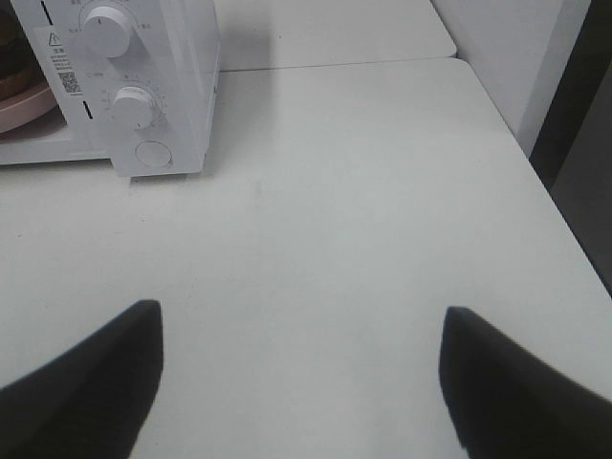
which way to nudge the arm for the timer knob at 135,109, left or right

The answer is left.

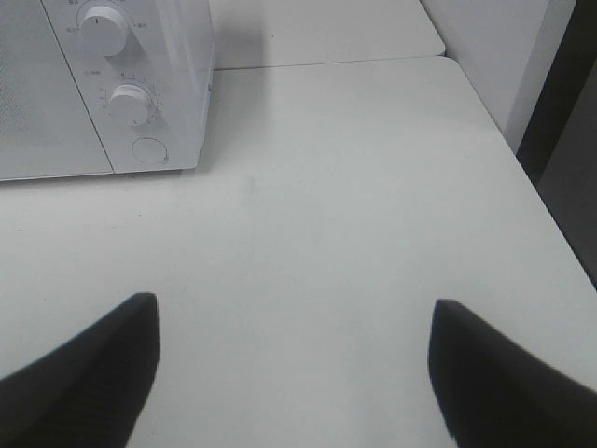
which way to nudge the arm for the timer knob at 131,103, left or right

The answer is left.

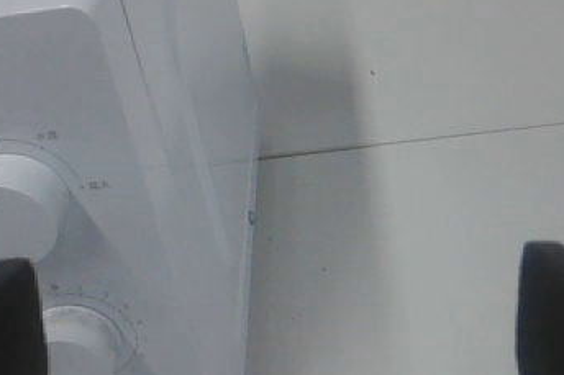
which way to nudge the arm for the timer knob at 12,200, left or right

The answer is left.

